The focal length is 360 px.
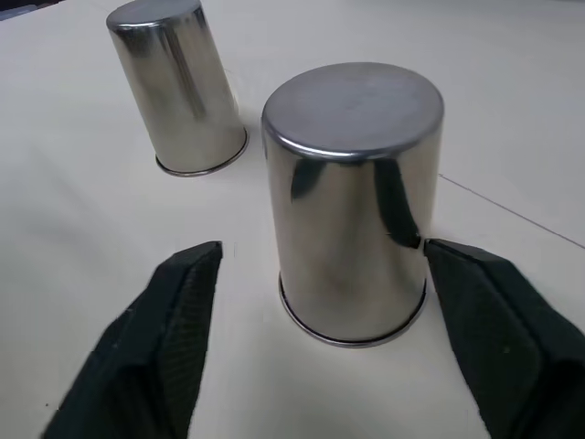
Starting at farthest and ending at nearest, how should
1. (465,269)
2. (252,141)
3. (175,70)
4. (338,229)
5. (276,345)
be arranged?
1. (252,141)
2. (175,70)
3. (276,345)
4. (338,229)
5. (465,269)

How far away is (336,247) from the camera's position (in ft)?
0.35

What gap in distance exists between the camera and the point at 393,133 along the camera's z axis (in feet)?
0.30

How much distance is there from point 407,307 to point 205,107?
148mm

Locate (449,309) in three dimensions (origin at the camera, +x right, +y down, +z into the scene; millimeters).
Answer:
(39, 22, 87)

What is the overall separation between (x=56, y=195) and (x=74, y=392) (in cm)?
20.7

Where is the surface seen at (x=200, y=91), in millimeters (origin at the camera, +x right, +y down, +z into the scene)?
(-48, -70, 196)

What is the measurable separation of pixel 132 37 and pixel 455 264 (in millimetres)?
174

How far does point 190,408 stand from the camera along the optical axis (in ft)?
0.23

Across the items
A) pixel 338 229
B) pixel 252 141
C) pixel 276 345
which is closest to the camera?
pixel 338 229

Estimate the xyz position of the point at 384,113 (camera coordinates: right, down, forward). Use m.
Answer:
(0.026, -0.029, 0.097)

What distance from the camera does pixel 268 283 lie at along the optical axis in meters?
0.16

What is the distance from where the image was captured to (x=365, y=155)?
8.8cm

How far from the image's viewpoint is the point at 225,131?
0.22 meters

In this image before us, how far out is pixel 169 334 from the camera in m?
0.06

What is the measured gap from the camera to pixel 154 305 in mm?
66

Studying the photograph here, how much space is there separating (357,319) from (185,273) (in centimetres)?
7.7

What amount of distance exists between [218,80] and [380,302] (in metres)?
0.15

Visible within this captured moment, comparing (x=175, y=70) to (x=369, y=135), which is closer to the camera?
(x=369, y=135)

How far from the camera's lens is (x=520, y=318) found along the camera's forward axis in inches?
2.42

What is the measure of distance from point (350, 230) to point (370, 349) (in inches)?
2.40

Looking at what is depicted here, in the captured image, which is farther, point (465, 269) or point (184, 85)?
point (184, 85)
